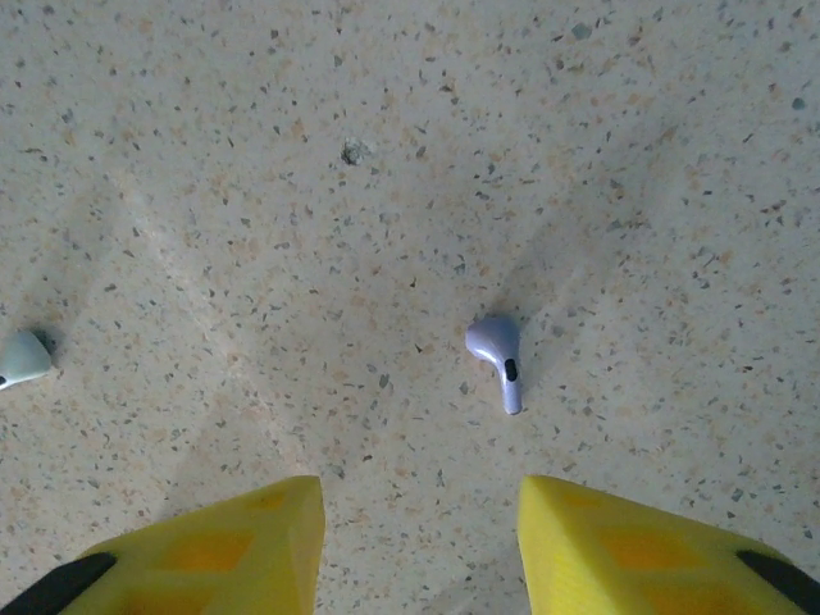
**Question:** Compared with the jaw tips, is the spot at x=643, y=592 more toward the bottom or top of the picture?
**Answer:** bottom

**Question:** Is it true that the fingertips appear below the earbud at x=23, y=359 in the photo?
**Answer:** yep

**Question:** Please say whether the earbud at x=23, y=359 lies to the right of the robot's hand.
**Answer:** nope

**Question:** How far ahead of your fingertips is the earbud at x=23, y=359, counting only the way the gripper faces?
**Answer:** ~75 millimeters

